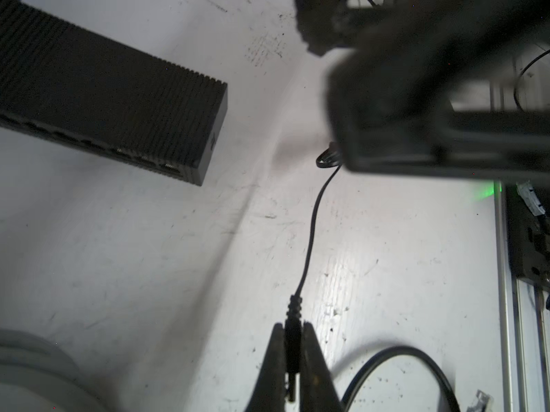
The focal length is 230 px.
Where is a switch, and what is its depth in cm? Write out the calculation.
Location: (106, 106)
Edge pixels: (68, 146), (100, 35)
Size in pixels = √((100 − 68)² + (146 − 35)²) = 116 px
True size ≈ 6.9 cm
Depth = focal length × true size ÷ size in pixels = 230 × 6.9 ÷ 116 = 13.7 cm
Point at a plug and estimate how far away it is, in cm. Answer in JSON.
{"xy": [292, 342], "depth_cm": 8.7}
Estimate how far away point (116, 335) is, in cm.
12.9
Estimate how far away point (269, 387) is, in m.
0.06
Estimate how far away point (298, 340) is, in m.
0.09
